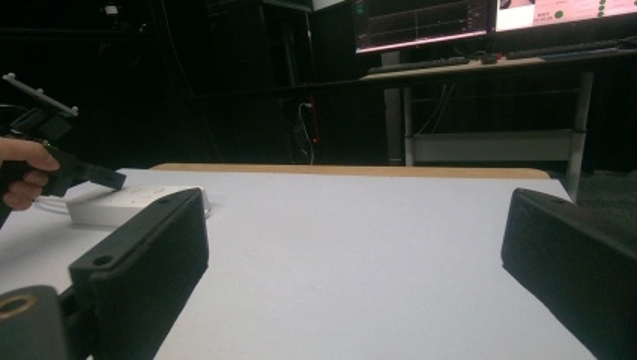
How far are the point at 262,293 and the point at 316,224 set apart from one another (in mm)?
120

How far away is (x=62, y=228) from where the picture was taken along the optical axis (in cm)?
44.3

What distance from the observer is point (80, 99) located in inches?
48.99

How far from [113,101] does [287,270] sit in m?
1.431

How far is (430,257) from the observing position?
0.950 ft

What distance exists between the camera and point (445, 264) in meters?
0.277

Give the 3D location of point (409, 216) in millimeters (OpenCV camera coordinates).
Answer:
(102, 40, 361)

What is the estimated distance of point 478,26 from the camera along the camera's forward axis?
145.0 centimetres

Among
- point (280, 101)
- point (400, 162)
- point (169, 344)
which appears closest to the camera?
point (169, 344)

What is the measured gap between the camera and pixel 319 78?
2.235 metres

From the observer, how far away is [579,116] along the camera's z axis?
1.405 m

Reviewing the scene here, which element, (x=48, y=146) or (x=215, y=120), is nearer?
(x=48, y=146)

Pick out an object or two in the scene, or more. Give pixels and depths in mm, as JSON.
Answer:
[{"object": "strip", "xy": [128, 203], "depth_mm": 422}]

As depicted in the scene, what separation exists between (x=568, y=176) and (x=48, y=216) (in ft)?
6.141

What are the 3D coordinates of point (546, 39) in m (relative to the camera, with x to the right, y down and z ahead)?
(1.083, -0.670, 1.530)

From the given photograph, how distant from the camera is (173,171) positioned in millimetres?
658

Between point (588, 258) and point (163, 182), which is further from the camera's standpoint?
point (163, 182)

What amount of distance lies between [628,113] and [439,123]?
0.947 m
